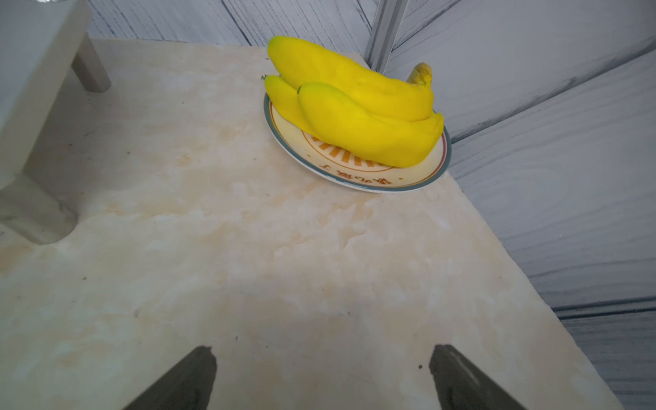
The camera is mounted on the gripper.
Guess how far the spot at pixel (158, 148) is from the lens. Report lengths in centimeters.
Approximately 18.7 cm.
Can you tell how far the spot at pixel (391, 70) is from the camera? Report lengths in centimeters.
Approximately 36.7 cm.
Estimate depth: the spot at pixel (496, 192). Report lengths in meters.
Approximately 0.260 m.
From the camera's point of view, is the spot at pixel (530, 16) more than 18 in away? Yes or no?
No.
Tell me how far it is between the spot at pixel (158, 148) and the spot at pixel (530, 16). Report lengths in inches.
Approximately 14.2 in.
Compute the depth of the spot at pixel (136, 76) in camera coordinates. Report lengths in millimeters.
Approximately 229 mm.
